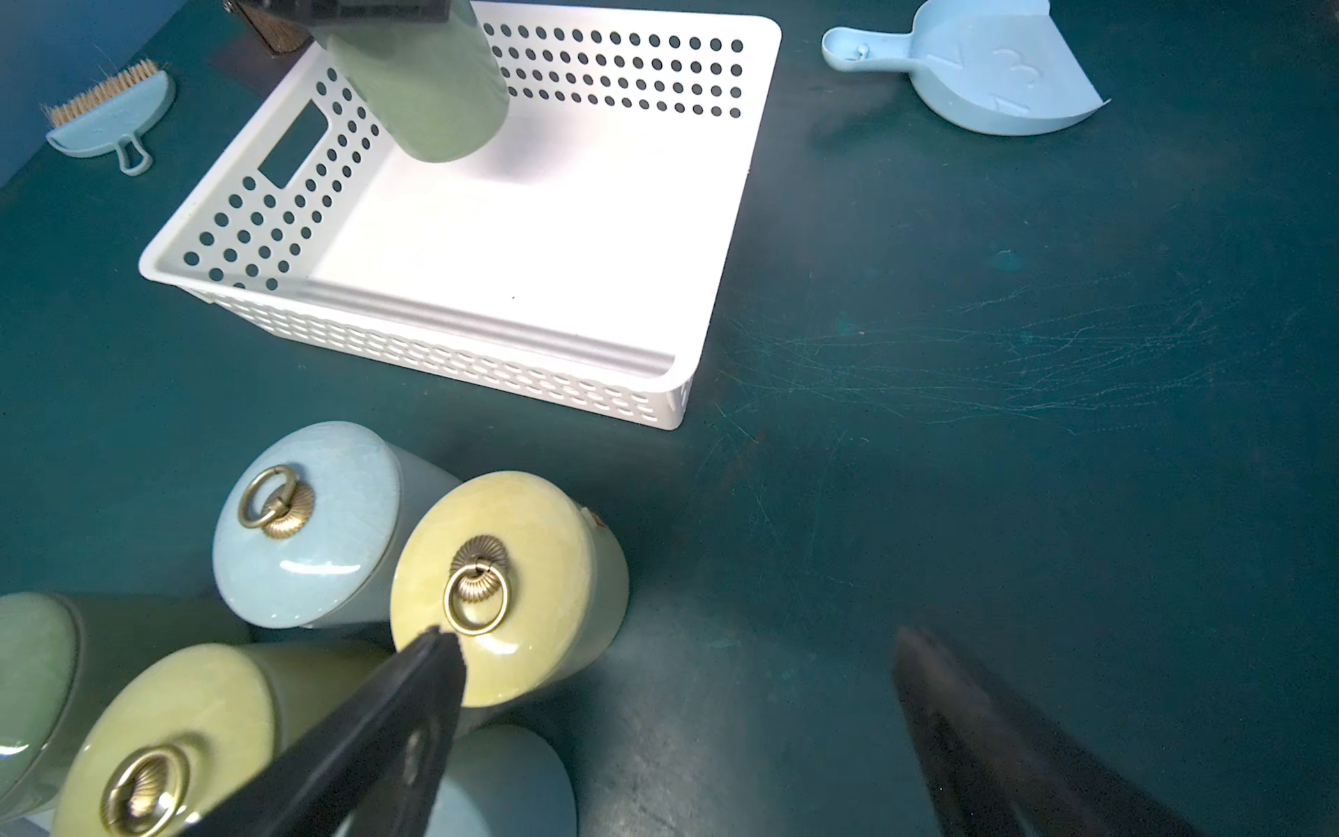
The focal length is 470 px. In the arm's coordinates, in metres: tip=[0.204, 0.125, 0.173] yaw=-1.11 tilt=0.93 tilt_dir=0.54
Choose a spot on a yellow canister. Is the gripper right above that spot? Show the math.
Yellow canister: at (513, 568)
Where the gripper would land: (703, 657)
Error right in the picture ≈ -0.068 m
Error up in the picture ≈ 0.029 m
Picture right, in the arm's axes = (cos(yaw), sin(yaw)) = (cos(-1.11), sin(-1.11)) = (0.445, -0.896)
Picture up, in the arm's axes = (-sin(yaw), cos(yaw)) = (0.896, 0.445)
Move = error right × picture right + error up × picture up = -0.068 × (0.445, -0.896) + 0.029 × (0.896, 0.445) = (-0.004, 0.074) m
New position = tip + move = (0.204, 0.125) + (-0.004, 0.074) = (0.200, 0.199) m
Length of the move = √((-0.004)² + 0.074²) = 0.074 m
Lined up (within 0.02 m)? 0.074 ≥ 0.02, so no
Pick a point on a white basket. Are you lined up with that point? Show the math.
White basket: at (518, 268)
Where the gripper would land: (703, 657)
Error right in the picture ≈ -0.133 m
Error up in the picture ≈ 0.243 m
Picture right, in the arm's axes = (cos(yaw), sin(yaw)) = (cos(-1.11), sin(-1.11)) = (0.445, -0.896)
Picture up, in the arm's axes = (-sin(yaw), cos(yaw)) = (0.896, 0.445)
Move = error right × picture right + error up × picture up = -0.133 × (0.445, -0.896) + 0.243 × (0.896, 0.445) = (0.159, 0.227) m
New position = tip + move = (0.204, 0.125) + (0.159, 0.227) = (0.363, 0.352) m
Length of the move = √(0.159² + 0.227²) = 0.277 m
Lined up (within 0.02 m)? 0.277 ≥ 0.02, so no
